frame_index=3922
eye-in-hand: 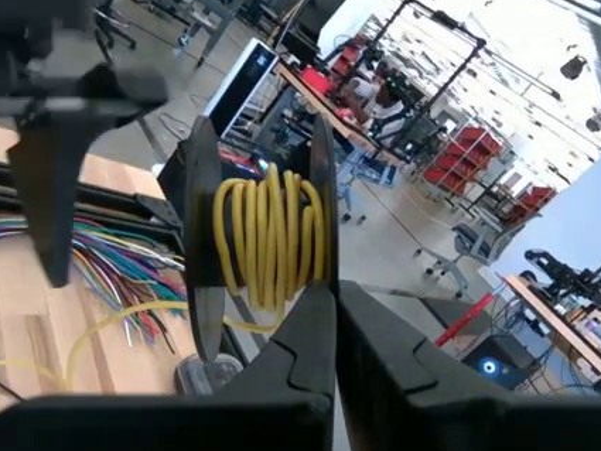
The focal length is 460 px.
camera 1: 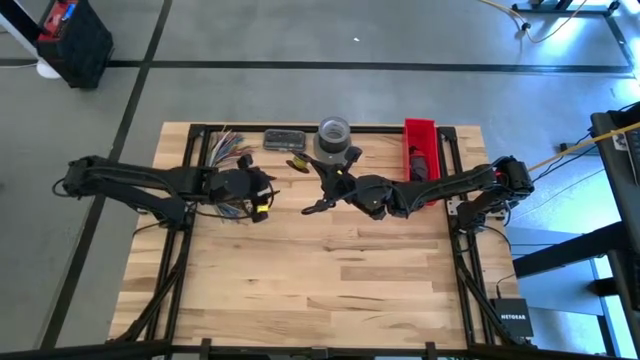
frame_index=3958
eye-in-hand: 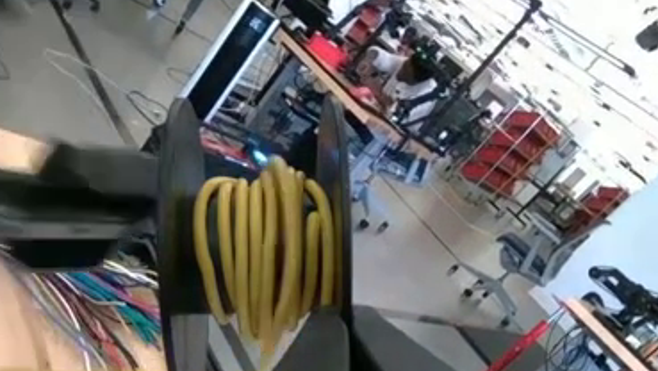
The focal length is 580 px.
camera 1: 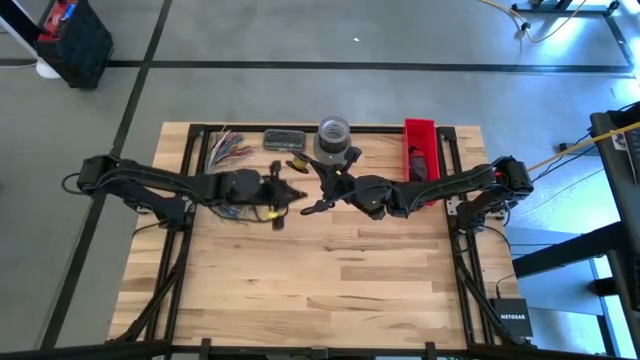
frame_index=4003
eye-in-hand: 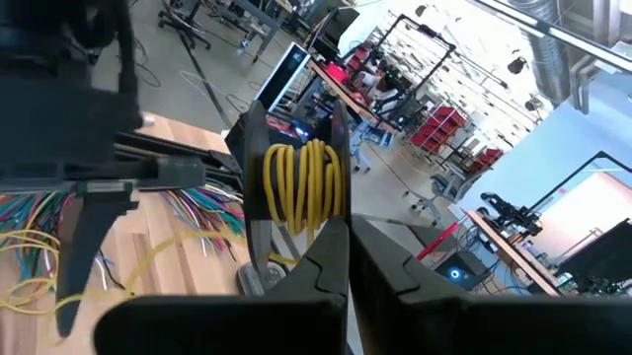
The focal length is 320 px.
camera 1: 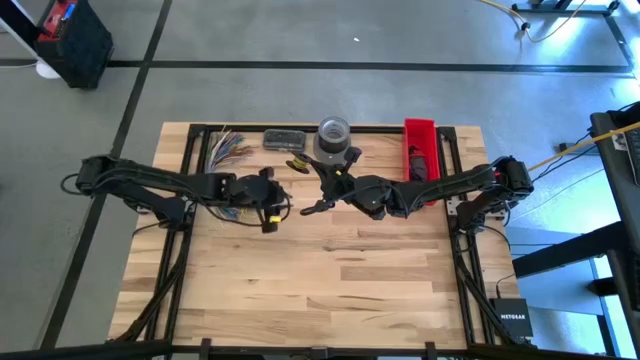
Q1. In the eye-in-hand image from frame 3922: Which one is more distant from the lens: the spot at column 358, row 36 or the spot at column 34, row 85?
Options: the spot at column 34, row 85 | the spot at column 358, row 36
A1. the spot at column 358, row 36

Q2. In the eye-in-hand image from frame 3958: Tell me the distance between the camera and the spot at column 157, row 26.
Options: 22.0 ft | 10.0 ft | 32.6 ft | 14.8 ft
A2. 14.8 ft

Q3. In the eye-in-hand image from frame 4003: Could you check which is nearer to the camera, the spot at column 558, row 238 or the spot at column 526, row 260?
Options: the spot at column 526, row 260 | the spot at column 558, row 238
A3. the spot at column 526, row 260

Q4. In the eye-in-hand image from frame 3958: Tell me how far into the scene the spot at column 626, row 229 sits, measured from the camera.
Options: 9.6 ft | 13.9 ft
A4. 13.9 ft

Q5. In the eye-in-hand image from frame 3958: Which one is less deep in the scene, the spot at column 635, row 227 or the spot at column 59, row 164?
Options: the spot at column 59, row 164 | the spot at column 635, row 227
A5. the spot at column 59, row 164

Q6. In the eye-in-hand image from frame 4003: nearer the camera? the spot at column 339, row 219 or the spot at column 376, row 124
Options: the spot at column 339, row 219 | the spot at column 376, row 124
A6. the spot at column 339, row 219

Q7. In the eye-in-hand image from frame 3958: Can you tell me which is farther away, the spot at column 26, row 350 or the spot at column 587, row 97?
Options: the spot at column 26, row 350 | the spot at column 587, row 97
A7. the spot at column 587, row 97

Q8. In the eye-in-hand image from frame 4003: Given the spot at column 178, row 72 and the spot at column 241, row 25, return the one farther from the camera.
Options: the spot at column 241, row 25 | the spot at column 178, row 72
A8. the spot at column 241, row 25

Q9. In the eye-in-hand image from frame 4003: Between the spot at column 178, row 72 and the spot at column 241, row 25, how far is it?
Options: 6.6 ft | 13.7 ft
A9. 6.6 ft

